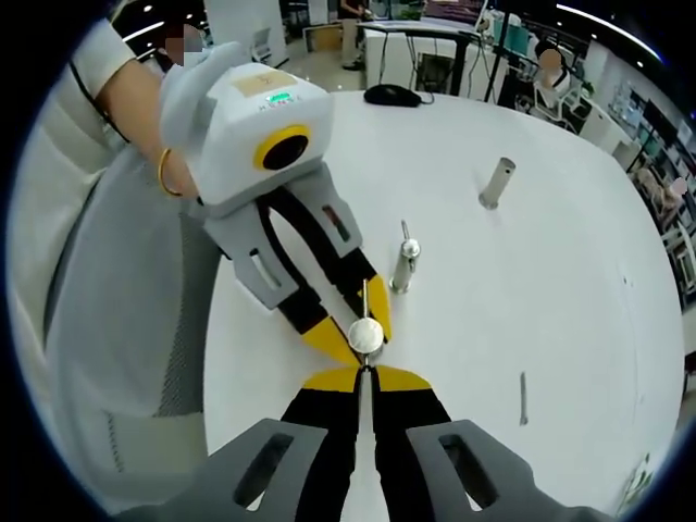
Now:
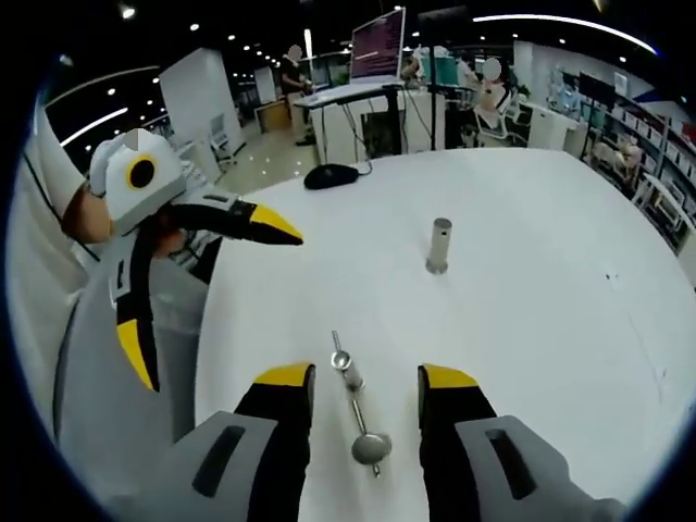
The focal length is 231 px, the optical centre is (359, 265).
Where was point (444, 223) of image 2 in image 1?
[508, 163]
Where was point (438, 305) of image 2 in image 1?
[485, 235]
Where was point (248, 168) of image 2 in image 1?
hidden
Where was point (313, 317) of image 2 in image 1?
[365, 215]
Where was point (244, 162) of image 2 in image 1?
hidden
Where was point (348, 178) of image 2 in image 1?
[410, 102]
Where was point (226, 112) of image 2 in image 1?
[273, 28]
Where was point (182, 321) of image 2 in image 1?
hidden
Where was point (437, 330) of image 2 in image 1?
[481, 257]
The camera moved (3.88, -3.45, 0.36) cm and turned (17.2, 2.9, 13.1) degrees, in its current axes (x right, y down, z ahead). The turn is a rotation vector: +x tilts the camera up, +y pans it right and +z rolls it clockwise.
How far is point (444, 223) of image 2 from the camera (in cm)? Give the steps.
In image 1: (508, 163)
Lens distortion: too large to triangulate
Estimated depth ≈ 21.8 cm
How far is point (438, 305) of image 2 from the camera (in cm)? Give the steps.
In image 1: (485, 235)
Lens distortion: too large to triangulate
Estimated depth ≈ 23.0 cm
